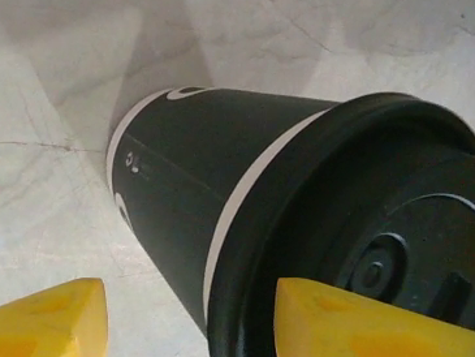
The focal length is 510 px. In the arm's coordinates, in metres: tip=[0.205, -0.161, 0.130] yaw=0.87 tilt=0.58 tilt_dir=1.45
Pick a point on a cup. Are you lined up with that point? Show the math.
Cup: at (207, 189)
Where the gripper would land: (40, 167)
Error right in the image ≈ 0.022 m
Error up in the image ≈ 0.012 m (measured parallel to the ground, though from here the point appears below the landing spot)
Image right, in the arm's axes = (cos(yaw), sin(yaw)) = (cos(0.87), sin(0.87)) = (0.645, 0.764)
Image up, in the arm's axes = (-sin(yaw), cos(yaw)) = (-0.764, 0.645)
Move = error right × image right + error up × image up = 0.022 × (0.645, 0.764) + 0.012 × (-0.764, 0.645) = (0.005, 0.025) m
Target = tip + move = (0.205, -0.161) + (0.005, 0.025) = (0.210, -0.136) m
Length of the move = √(0.005² + 0.025²) = 0.025 m
Lined up (within 0.02 m)? 0.025 ≥ 0.02, so no
